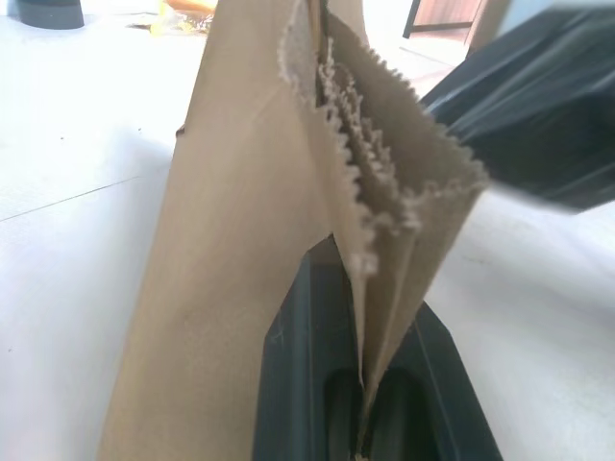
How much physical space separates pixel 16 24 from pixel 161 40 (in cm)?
17.4

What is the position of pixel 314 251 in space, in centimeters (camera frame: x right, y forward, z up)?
(0.1, 7.5, -0.4)

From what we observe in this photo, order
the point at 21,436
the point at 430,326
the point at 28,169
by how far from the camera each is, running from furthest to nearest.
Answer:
the point at 28,169 > the point at 21,436 > the point at 430,326

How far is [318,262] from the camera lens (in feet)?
0.236

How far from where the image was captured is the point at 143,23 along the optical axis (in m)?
0.514

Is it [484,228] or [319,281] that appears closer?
[319,281]

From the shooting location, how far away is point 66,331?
0.146 m

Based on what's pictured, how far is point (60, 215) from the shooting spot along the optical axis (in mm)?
203

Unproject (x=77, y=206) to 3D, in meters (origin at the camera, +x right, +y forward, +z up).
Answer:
(-0.131, 0.212, 0.014)

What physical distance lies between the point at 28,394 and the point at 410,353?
0.443ft

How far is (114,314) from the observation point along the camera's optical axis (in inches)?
5.99

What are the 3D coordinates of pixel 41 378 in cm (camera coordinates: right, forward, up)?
(-9.4, 13.1, -5.3)

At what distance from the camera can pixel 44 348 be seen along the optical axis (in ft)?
0.460

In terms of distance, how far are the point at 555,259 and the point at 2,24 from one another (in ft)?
2.070

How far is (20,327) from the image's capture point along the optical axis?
5.76 inches

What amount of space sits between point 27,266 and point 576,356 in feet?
0.876

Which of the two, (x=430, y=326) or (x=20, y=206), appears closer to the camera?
(x=430, y=326)

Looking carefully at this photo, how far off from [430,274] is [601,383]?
174 millimetres

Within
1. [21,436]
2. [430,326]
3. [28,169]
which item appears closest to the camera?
[430,326]

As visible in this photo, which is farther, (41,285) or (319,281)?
(41,285)

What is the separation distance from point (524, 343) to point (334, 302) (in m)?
0.165

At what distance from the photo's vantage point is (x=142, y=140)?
28.2cm

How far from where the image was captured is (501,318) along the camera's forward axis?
197mm
